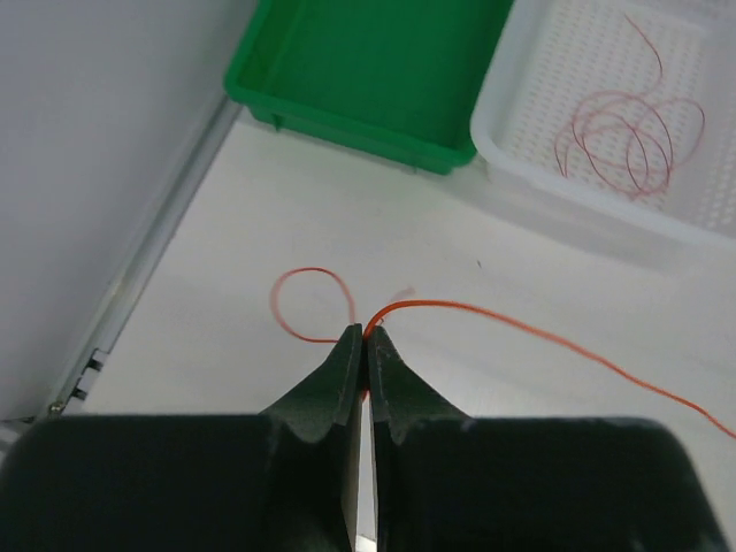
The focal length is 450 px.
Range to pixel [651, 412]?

41.1 cm

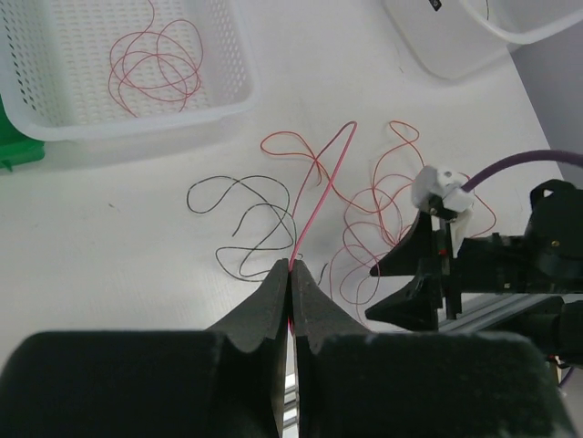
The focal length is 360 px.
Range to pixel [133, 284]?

43.5 cm

